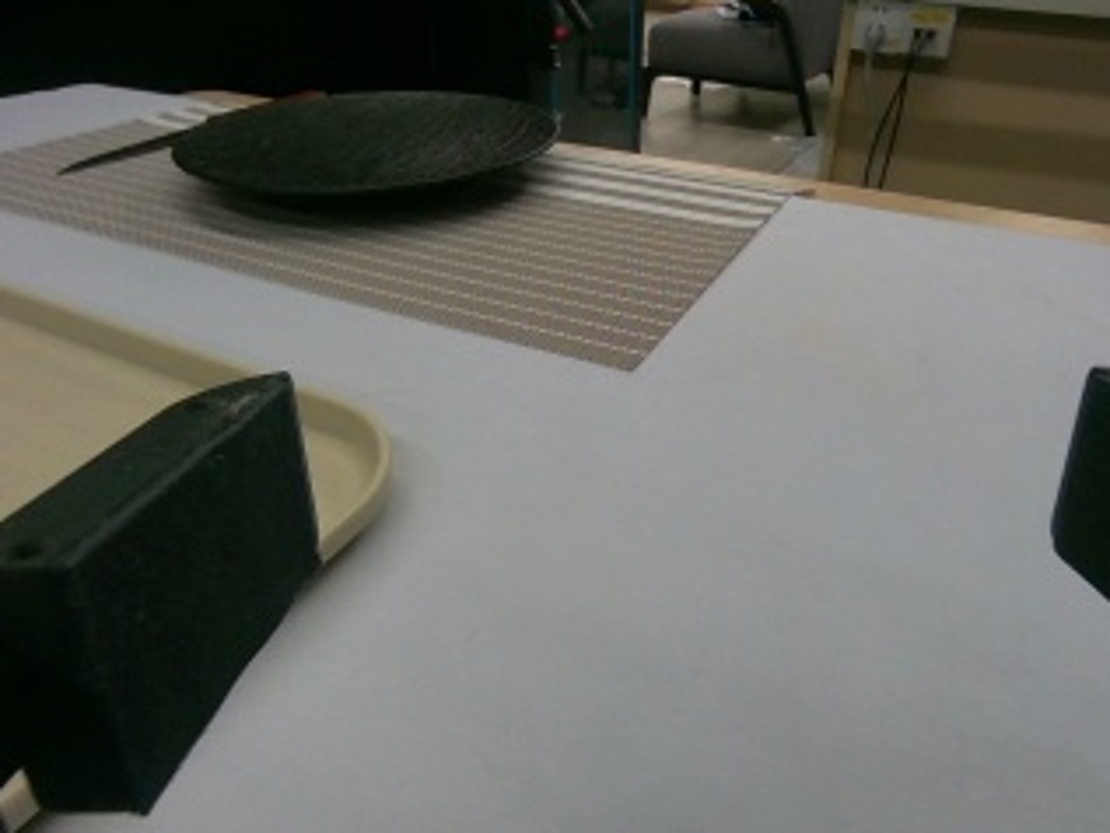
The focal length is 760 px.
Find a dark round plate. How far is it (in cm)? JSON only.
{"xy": [365, 145], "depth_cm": 45.4}
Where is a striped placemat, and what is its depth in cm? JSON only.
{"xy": [467, 246], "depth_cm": 35.5}
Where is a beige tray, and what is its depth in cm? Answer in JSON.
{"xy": [47, 414], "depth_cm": 23.2}
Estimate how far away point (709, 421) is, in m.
0.241
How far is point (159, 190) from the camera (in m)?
0.412
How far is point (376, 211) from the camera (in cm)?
39.1
